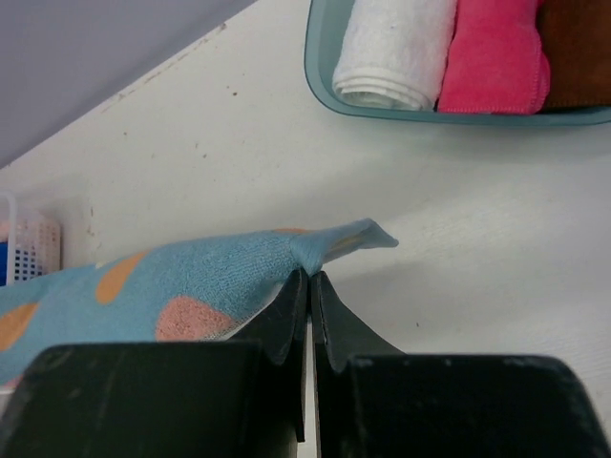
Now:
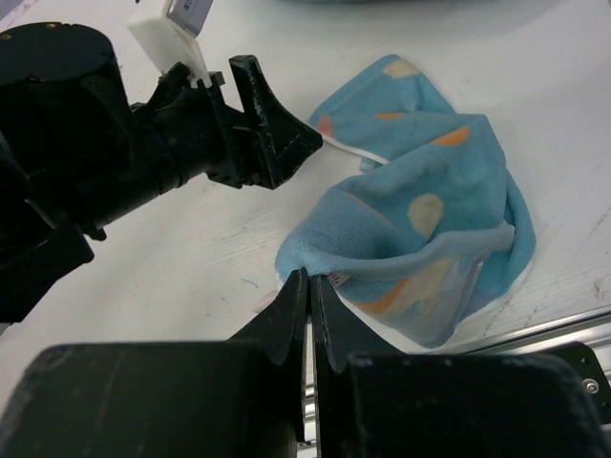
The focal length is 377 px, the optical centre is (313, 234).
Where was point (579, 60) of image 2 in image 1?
out of view
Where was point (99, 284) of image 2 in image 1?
hidden
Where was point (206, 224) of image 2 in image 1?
hidden
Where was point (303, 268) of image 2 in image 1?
on the gripper
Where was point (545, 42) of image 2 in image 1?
out of view
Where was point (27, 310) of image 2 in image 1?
moved
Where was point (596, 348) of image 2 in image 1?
out of view
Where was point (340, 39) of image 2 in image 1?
[422, 151]
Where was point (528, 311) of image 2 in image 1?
out of view
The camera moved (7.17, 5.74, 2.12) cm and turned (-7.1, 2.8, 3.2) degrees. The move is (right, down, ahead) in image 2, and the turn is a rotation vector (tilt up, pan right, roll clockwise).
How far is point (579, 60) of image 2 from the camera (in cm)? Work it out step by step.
Same point in image 1: out of view, so can't triangulate
Estimated depth ~ 34.1 cm
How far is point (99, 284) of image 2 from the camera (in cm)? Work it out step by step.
Same point in image 1: hidden, so can't triangulate
Estimated depth ~ 54.4 cm
